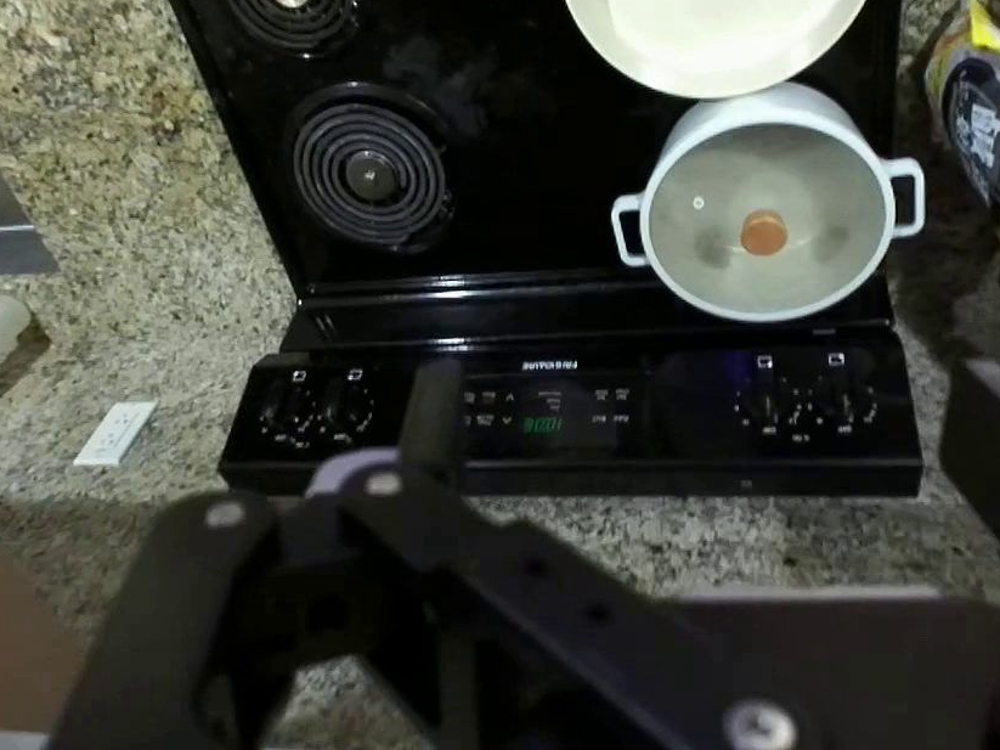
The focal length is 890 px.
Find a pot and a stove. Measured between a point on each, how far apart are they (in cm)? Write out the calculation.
Pot: pixel (762, 204), depth ≈ 91.3 cm
Stove: pixel (444, 137), depth ≈ 102.3 cm
Difference in the image plane ≈ 35.0 cm
Depth difference = 102.3 - 91.3 = 11.0 cm
Distance = sqrt(difference in the image plane^2 + depth difference^2) = sqrt(35.0^2 + 11.0^2) = 36.7 cm
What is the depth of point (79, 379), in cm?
131.5
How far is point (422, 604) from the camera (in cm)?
9.9
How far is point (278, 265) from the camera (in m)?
1.244
